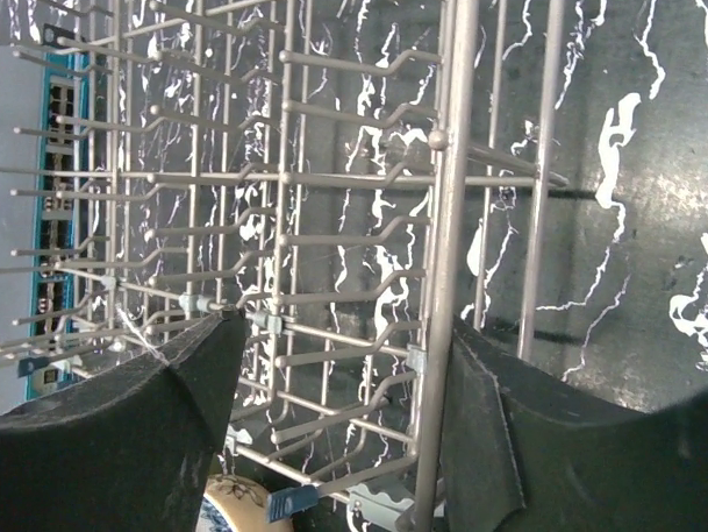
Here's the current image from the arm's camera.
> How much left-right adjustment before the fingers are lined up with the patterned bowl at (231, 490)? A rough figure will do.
8 centimeters to the left
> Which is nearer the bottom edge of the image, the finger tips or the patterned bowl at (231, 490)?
the patterned bowl at (231, 490)
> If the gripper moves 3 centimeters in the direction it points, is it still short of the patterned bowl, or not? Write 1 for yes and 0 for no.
0
